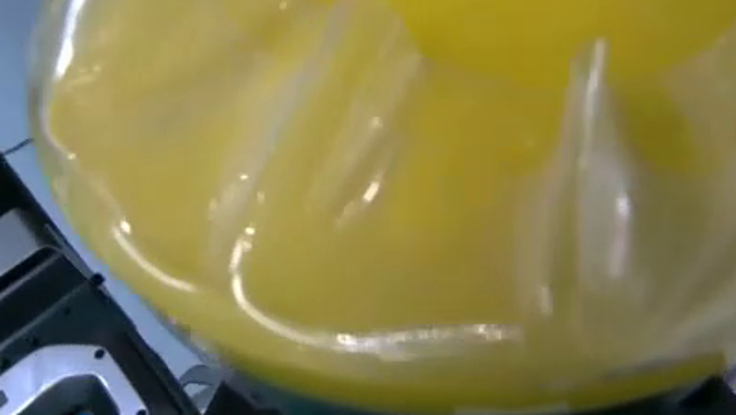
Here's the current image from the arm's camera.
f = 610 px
* **lens-to-point at (87, 351) distance:** 44.5 centimetres
* **distance from camera to the point at (49, 299):** 47.3 centimetres
* **the point at (19, 232) depth estimate:** 49.2 centimetres
* **direct distance the point at (23, 325)–the point at (58, 265):** 5.0 centimetres
* **the point at (91, 328) depth estimate:** 45.8 centimetres
* **the point at (23, 325) camera depth:** 46.3 centimetres
